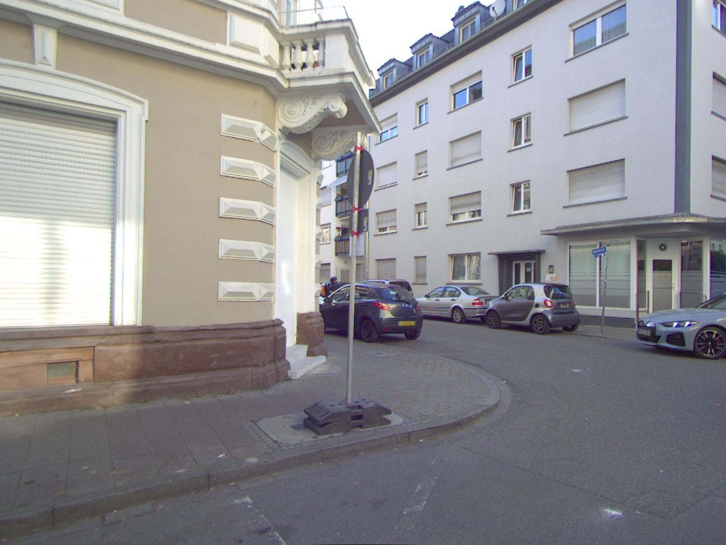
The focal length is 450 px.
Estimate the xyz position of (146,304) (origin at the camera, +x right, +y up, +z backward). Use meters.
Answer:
(-2.66, -0.38, -5.50)

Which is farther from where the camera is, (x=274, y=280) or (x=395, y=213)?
(x=395, y=213)

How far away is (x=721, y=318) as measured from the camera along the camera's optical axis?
9.27 m

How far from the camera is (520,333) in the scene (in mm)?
12677

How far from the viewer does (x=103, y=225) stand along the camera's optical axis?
554 centimetres

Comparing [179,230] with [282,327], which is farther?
[282,327]

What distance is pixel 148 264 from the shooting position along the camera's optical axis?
5.53m

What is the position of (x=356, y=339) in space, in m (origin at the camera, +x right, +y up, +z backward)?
(-0.15, -1.58, -10.93)

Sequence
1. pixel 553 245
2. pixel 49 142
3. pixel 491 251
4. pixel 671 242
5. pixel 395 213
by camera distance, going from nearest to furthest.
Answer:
pixel 49 142
pixel 671 242
pixel 553 245
pixel 491 251
pixel 395 213

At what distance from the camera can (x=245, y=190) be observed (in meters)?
6.19

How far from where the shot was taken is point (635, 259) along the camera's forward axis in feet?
54.1

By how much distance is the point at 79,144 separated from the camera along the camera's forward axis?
5.36 m

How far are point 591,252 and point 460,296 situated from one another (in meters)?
4.82

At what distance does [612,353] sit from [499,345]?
2.34m

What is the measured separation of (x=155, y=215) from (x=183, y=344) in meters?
1.59

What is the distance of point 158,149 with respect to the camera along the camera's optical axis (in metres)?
5.58

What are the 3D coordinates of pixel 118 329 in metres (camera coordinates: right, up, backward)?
(-2.89, -0.65, -5.29)

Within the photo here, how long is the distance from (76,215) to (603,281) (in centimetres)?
1610

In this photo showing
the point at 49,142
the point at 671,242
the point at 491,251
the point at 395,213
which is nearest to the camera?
the point at 49,142

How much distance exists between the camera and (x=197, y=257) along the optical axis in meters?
5.82

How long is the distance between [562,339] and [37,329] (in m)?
10.8

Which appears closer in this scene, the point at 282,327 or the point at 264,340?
the point at 264,340

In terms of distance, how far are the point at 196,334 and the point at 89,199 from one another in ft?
6.60
